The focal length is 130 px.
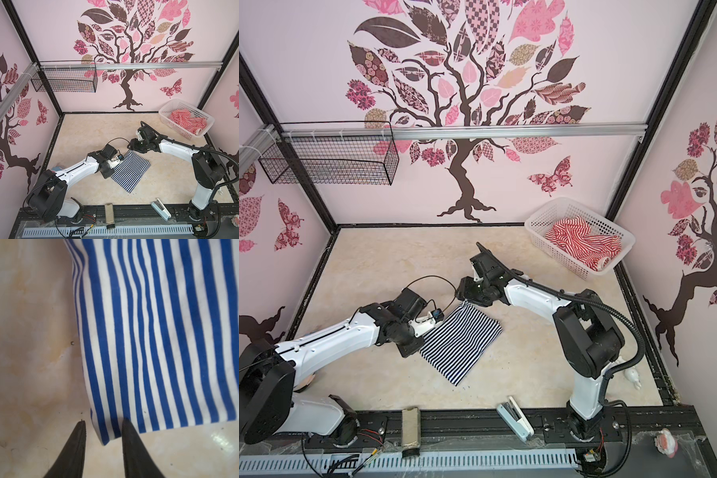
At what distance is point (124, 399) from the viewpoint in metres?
0.10

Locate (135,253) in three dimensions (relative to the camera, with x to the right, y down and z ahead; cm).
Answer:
(0.9, -5.9, 8.0)

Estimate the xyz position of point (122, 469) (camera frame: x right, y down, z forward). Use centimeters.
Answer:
(0.2, 11.1, 14.9)

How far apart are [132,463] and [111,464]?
98 millimetres

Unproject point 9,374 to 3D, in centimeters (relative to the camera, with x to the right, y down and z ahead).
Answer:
(-11.0, 1.5, 12.0)

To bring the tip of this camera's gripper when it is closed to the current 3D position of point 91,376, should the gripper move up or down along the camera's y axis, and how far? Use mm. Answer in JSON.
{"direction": "up", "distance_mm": 37}

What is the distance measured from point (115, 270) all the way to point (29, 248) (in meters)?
0.08

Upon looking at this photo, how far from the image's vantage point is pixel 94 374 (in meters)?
0.09

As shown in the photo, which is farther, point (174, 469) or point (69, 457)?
point (174, 469)

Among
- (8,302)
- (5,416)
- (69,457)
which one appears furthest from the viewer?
(5,416)

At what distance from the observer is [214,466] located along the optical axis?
0.486 ft

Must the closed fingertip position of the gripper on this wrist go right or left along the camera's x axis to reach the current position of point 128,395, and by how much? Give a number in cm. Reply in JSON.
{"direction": "right", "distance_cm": 2.0}

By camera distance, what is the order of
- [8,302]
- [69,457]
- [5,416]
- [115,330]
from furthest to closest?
1. [5,416]
2. [8,302]
3. [115,330]
4. [69,457]

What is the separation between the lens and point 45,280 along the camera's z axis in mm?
101

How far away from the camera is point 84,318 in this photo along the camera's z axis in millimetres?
79

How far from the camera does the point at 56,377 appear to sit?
122 millimetres

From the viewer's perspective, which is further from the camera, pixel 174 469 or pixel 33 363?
pixel 174 469

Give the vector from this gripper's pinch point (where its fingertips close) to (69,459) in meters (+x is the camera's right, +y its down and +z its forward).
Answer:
(-0.009, -0.005, -0.035)

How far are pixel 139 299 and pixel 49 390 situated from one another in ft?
0.36

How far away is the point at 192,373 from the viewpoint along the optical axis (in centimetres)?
10.8

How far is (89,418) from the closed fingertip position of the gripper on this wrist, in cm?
4.3

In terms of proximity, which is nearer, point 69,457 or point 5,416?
point 69,457

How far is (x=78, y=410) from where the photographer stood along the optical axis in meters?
0.13

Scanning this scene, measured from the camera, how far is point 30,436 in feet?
0.45

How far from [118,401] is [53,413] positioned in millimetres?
79

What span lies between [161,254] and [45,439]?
7.32 inches
